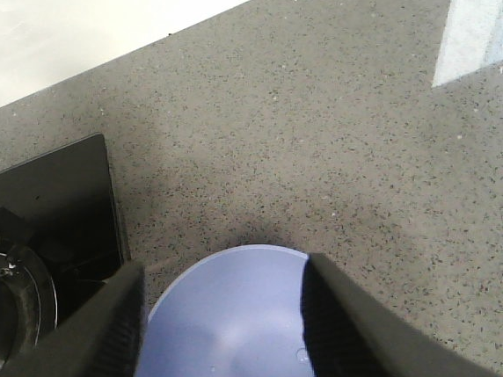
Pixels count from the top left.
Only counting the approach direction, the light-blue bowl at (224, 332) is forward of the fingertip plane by six inches.
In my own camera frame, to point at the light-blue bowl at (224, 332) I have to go down.
